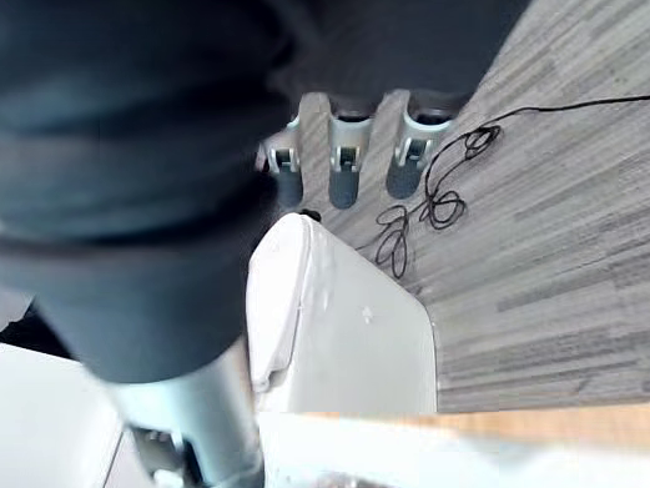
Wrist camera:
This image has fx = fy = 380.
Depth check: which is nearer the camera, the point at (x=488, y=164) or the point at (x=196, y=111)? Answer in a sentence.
The point at (x=196, y=111) is in front.
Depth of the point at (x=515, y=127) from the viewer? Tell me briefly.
90.3 centimeters.
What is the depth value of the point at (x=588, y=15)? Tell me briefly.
Looks like 85.6 centimeters.
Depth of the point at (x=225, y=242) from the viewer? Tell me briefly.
Roughly 4.9 centimeters.
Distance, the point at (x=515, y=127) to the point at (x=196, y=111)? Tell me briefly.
Estimated: 101.8 centimeters.
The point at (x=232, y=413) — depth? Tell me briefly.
6.4 centimeters.
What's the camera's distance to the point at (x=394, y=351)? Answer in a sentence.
I'd estimate 76.1 centimeters.
